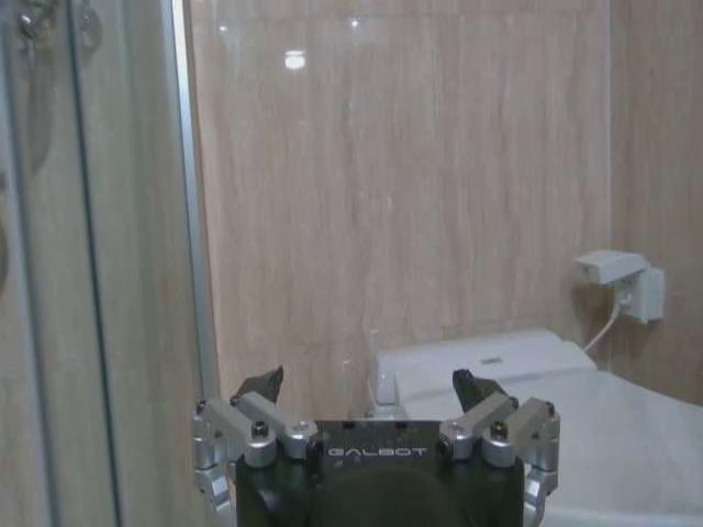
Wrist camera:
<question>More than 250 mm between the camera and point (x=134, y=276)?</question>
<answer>Yes.</answer>
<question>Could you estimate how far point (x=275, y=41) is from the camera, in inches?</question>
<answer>Roughly 35.4 in.</answer>
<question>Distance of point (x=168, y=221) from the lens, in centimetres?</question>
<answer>Roughly 77.2 cm.</answer>
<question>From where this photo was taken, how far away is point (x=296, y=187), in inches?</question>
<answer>Roughly 35.6 in.</answer>
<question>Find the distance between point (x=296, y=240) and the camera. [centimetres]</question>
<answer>Roughly 90.2 cm.</answer>
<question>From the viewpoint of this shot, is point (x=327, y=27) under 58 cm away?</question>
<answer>No.</answer>
